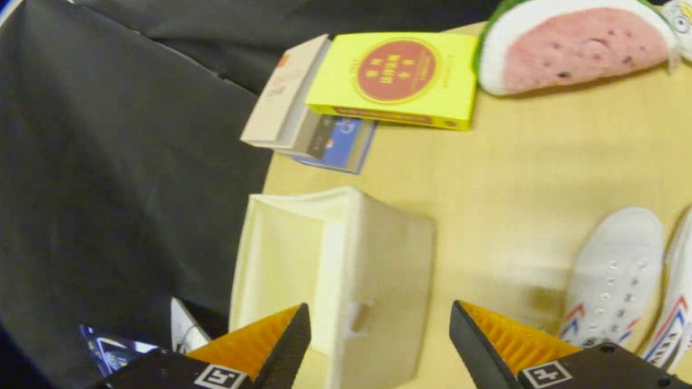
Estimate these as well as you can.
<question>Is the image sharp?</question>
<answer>No, the image looks somewhat soft and blurry.</answer>
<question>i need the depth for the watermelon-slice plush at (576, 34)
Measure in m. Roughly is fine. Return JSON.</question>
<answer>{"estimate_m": 0.19}</answer>
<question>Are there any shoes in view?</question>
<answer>Yes, white shoes are visible at the right.</answer>
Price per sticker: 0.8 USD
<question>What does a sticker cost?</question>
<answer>0.8 USD</answer>
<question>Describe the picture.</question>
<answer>A gripper's two fingers reach over a light wooden surface holding a cream open bin, books, a bright yellow box, a watermelon plush and white shoes.</answer>
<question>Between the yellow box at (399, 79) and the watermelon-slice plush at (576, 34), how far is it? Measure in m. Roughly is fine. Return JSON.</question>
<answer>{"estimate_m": 0.26}</answer>
